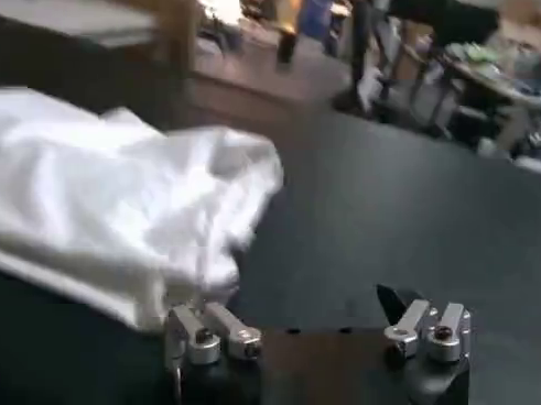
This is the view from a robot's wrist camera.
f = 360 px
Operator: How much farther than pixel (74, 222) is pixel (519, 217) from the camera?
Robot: 20.2 centimetres
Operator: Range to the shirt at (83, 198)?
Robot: 25.3 centimetres
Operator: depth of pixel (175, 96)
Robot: 57.6 centimetres
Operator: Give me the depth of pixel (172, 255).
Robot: 23.4 centimetres
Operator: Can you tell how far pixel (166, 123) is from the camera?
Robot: 47.6 centimetres
